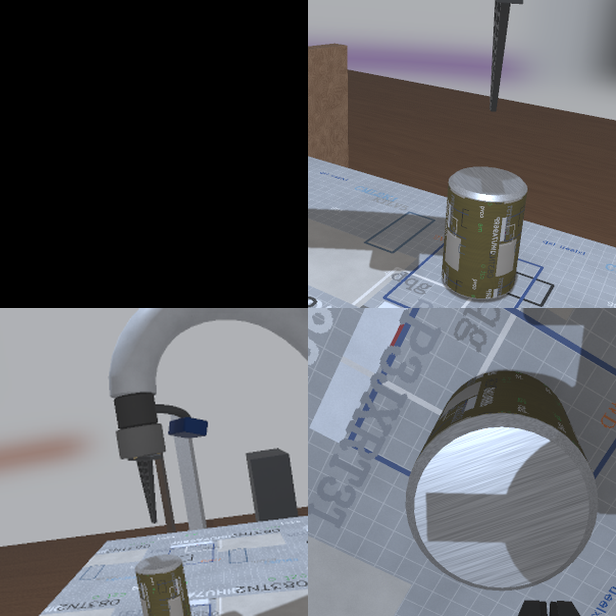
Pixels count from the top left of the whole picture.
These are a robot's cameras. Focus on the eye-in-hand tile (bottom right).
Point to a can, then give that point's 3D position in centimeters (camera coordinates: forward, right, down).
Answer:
[502,485], at (19.3, 1.5, 0.9)

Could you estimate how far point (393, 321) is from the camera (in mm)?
286

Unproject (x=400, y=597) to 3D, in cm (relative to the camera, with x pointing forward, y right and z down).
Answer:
(34.1, -3.9, 8.7)

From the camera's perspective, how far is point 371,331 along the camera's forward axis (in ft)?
0.95

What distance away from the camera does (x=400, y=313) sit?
28.5 cm

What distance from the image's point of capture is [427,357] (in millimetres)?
291

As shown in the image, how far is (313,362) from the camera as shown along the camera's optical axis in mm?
297

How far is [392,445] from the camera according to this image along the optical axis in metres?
0.31

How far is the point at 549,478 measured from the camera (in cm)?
19.1

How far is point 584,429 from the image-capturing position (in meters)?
0.30

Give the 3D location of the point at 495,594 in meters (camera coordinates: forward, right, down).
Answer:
(0.335, 0.022, 0.085)

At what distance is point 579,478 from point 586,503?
1.0 cm
